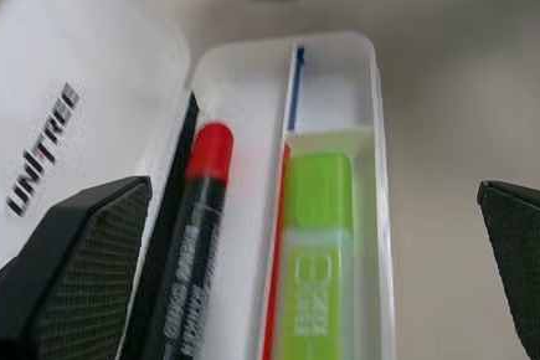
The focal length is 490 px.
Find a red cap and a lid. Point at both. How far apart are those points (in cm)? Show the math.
Red cap: pixel (211, 157), depth ~ 19.4 cm
Lid: pixel (318, 185), depth ~ 18.3 cm
Difference across the image ~ 4.3 cm
Depth difference = 19.4 - 18.3 = 1.1 cm
Straight-line distance = sqrt(difference across the image**2 + depth difference**2) = sqrt(4.3**2 + 1.1**2) = 4.4 cm
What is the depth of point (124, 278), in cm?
8.5
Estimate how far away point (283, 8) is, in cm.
26.4
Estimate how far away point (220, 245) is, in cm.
18.9
